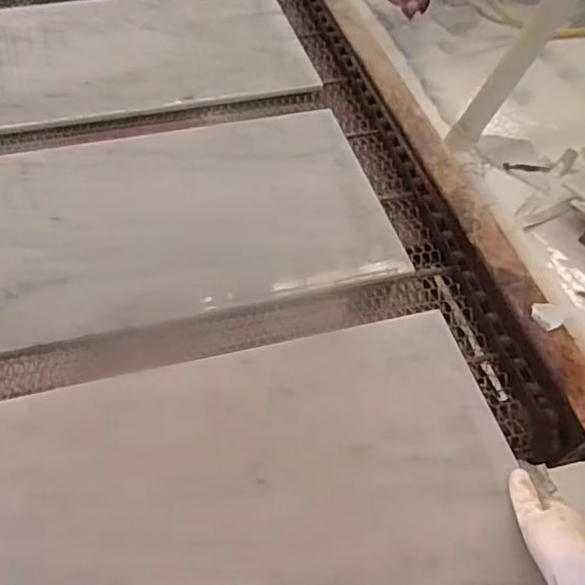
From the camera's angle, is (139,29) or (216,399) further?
(139,29)

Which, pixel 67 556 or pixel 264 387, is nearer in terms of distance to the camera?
pixel 67 556

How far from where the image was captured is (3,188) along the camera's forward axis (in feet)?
2.357

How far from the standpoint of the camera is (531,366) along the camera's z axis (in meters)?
0.693

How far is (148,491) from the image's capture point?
1.732 feet

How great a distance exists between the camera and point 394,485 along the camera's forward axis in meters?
0.589

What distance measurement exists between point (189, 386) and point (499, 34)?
2.094m

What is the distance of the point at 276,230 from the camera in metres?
0.749

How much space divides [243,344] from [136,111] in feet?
1.328

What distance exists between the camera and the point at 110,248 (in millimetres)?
698

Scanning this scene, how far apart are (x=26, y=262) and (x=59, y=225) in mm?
65

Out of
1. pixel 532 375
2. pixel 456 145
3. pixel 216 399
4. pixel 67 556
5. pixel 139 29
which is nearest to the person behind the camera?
pixel 67 556

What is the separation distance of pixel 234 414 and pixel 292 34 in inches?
25.90

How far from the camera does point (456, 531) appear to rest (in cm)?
56.6

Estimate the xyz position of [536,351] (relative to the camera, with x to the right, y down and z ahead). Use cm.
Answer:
(27.0, 6.8, 70.0)

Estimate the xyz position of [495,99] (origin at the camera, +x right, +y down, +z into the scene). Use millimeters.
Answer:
(526, -505, 1668)

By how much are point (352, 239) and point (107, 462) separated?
406 millimetres

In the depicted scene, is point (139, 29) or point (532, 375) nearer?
point (532, 375)

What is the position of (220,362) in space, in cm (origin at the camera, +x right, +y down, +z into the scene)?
(-7.6, 7.3, 60.5)

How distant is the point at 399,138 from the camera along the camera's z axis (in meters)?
0.886

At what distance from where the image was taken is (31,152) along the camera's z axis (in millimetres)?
764

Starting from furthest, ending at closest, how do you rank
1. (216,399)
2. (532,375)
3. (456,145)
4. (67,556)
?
(456,145) → (532,375) → (216,399) → (67,556)

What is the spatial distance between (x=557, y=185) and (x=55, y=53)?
4.973 feet
